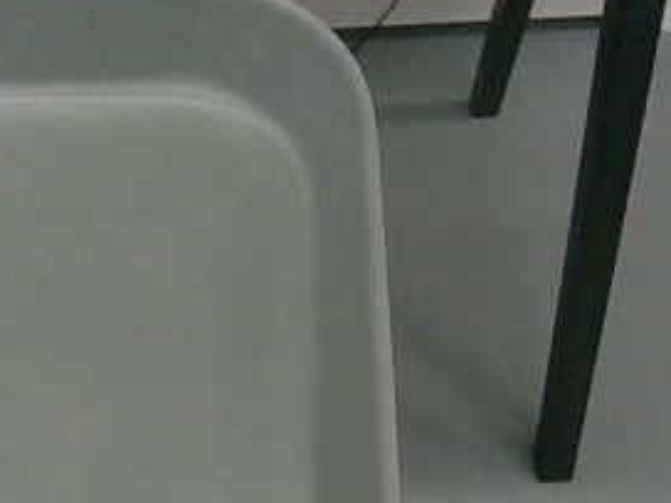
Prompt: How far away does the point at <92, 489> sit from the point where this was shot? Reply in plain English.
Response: Estimated at 11.4 centimeters.

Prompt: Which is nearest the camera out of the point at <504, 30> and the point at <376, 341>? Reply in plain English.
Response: It looks like the point at <376, 341> is nearer.

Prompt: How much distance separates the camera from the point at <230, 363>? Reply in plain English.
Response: 12.6 centimeters or so.

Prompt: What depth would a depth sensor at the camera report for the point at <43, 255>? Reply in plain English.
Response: It's about 13.6 centimeters away.

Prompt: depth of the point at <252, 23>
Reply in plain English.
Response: It's roughly 14.8 centimeters from the lens.

